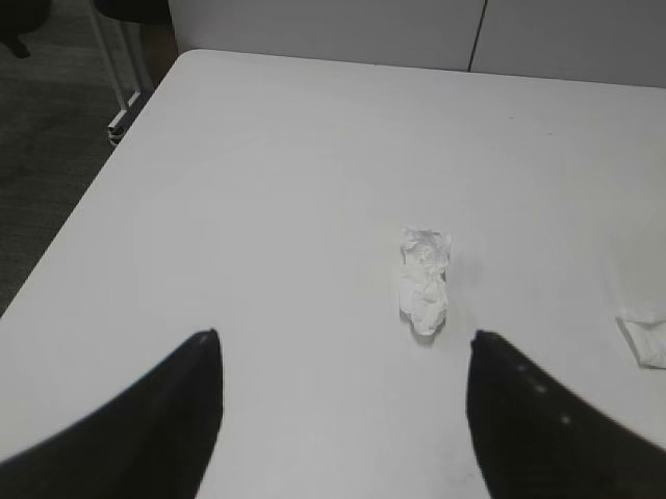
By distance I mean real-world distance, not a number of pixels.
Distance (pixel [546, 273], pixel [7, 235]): 134.3 cm.
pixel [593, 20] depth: 62.2 cm.
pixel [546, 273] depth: 45.5 cm.
